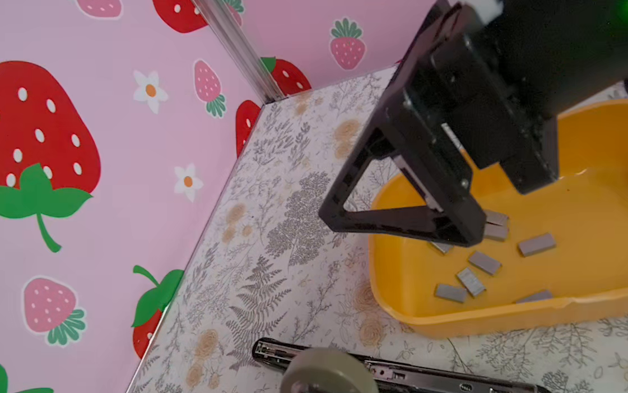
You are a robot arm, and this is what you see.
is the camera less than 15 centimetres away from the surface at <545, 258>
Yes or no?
No
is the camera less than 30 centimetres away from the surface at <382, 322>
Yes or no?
No
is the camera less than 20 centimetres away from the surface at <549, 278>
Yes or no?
No
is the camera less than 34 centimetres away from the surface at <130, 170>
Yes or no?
No
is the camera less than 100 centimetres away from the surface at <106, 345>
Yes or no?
Yes
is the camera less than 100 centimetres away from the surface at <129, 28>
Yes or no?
Yes
